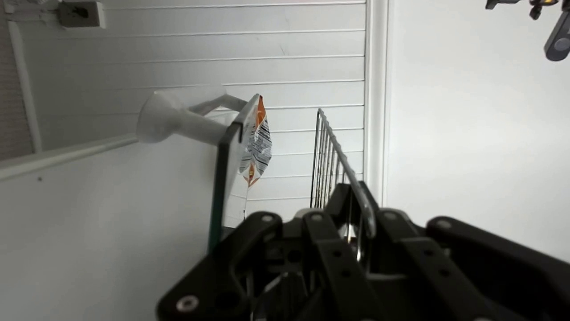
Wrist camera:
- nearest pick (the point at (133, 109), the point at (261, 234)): the point at (261, 234)
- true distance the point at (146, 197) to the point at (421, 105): 112.8 cm
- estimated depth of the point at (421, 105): 114.3 cm
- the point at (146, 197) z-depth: 18.3 cm
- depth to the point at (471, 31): 110.3 cm
